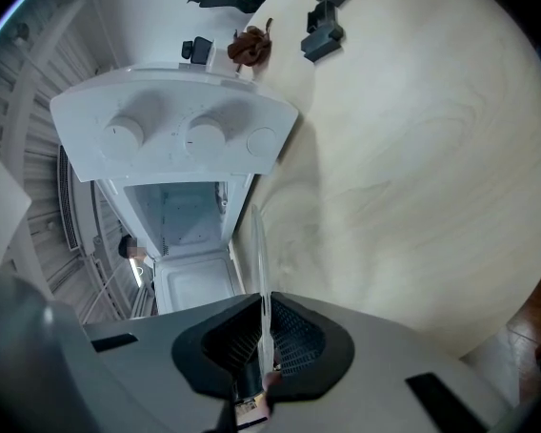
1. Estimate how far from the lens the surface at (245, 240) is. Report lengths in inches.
about 14.5 in
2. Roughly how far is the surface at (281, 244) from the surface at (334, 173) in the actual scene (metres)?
about 0.136 m
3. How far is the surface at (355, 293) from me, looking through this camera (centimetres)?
about 12.0 cm
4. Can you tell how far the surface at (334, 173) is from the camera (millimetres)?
about 136 mm
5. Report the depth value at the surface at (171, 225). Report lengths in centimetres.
about 43.1 cm
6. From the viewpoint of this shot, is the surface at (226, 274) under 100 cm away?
yes
